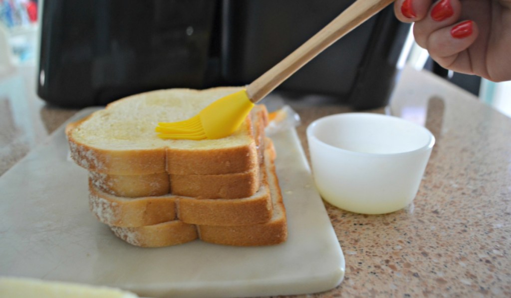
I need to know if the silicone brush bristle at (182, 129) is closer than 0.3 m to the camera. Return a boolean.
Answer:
false
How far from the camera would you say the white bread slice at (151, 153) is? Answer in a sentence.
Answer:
That's 0.359 m.
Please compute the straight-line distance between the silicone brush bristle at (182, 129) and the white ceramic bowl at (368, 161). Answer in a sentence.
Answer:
I'd say 0.119 m.
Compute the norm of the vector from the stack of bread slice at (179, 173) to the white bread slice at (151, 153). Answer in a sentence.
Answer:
I'd say 0.020 m.
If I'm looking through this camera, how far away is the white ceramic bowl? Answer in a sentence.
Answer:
Its depth is about 0.369 m.
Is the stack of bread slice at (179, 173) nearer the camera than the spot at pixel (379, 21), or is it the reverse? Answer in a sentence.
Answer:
The stack of bread slice at (179, 173) is in front.
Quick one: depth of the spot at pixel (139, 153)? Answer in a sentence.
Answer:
The camera is 0.358 m from the spot at pixel (139, 153).
